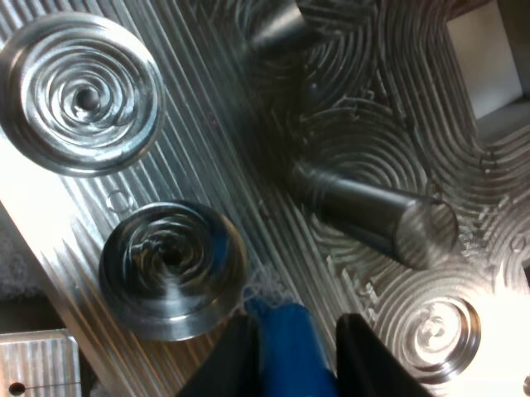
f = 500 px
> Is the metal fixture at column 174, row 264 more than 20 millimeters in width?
yes
